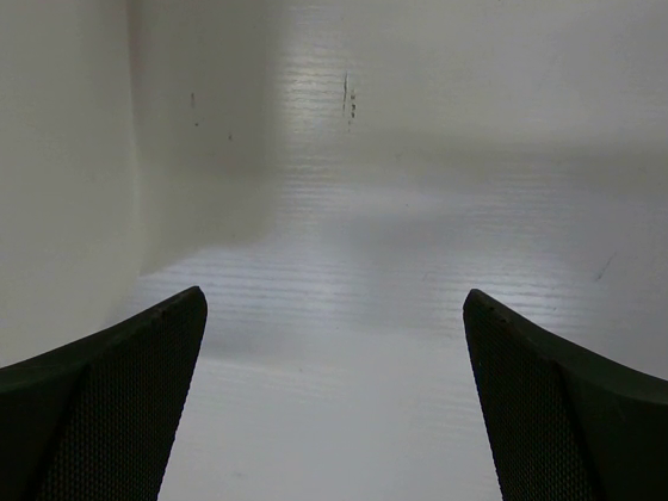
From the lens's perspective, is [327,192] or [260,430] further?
[260,430]

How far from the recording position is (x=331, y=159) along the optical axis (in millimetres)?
207

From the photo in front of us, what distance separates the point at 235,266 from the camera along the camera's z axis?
23.5 centimetres

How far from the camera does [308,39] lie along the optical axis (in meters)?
0.191

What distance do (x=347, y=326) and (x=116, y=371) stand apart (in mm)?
147

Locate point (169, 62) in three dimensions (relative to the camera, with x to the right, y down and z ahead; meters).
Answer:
(-0.072, -0.083, 0.206)

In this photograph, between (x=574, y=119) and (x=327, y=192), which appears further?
(x=327, y=192)

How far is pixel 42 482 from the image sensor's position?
75 millimetres

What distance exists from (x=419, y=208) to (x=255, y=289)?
0.091 meters

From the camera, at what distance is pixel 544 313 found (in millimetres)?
211

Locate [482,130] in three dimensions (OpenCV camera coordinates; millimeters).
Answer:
(61, -49, 190)

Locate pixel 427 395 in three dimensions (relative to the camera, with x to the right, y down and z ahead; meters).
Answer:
(0.048, 0.074, 0.239)

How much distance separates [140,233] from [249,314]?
0.226 feet

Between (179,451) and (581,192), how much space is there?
0.862ft

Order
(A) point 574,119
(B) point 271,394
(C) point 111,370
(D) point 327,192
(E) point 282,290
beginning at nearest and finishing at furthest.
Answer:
(C) point 111,370 < (A) point 574,119 < (D) point 327,192 < (E) point 282,290 < (B) point 271,394

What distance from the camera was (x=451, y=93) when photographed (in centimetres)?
18.7

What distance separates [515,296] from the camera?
211 mm

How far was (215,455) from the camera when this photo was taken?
0.282 meters

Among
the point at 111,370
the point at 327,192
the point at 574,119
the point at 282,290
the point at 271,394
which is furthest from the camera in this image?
the point at 271,394

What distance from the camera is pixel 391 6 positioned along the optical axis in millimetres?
180

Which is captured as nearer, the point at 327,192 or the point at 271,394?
the point at 327,192

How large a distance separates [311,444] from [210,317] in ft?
0.301

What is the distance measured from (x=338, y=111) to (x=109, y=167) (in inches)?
4.01
